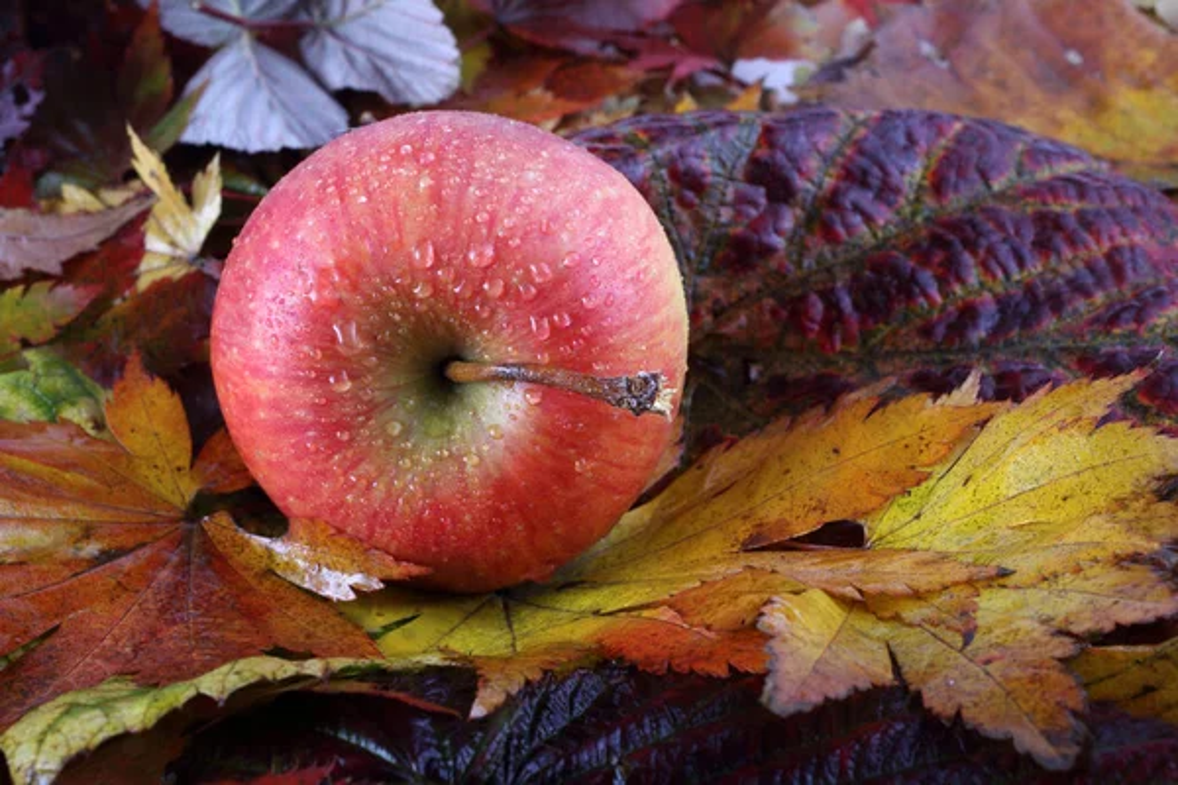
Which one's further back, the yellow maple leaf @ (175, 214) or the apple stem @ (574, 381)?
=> yellow maple leaf
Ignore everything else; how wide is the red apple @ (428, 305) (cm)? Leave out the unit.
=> 7.5
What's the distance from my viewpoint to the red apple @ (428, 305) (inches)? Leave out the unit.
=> 9.8
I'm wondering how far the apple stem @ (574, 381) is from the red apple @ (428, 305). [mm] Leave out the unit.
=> 27
